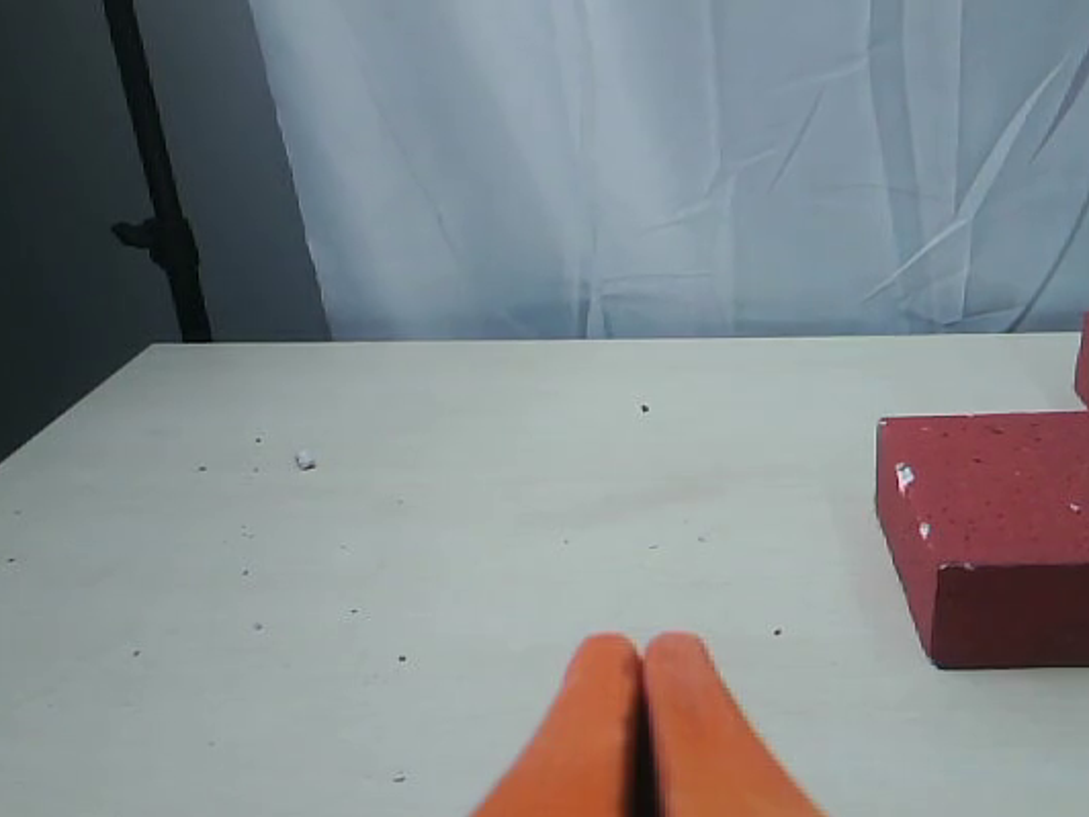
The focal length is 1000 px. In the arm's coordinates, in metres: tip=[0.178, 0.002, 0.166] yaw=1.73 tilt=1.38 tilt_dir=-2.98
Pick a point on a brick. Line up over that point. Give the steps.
Brick: at (1057, 537)
Where the gripper would land: below the image
Error right in the image ≈ 0.159 m
Error up in the image ≈ 0.224 m
Image right, in the arm's axes = (cos(yaw), sin(yaw)) = (cos(1.73), sin(1.73)) = (-0.159, 0.987)
Image up, in the arm's axes = (-sin(yaw), cos(yaw)) = (-0.987, -0.159)
Move = error right × image right + error up × image up = 0.159 × (-0.159, 0.987) + 0.224 × (-0.987, -0.159) = (-0.246, 0.121) m
New position = tip + move = (0.178, 0.002) + (-0.246, 0.121) = (-0.068, 0.123) m
Length of the move = √((-0.246)² + 0.121²) = 0.274 m
Lined up before the move (within 0.02 m)? 0.274 ≥ 0.02, so no
